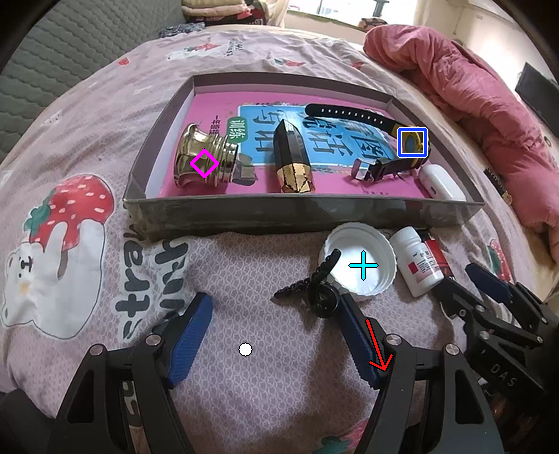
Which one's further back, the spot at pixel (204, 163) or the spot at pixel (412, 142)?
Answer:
spot at pixel (412, 142)
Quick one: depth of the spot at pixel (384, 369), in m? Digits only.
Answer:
0.061
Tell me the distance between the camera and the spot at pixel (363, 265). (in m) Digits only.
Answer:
0.128
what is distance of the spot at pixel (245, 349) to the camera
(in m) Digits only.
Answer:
0.100
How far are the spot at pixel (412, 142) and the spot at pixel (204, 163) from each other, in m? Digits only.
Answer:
0.199
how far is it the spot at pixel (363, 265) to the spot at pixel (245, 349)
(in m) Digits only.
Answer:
0.086
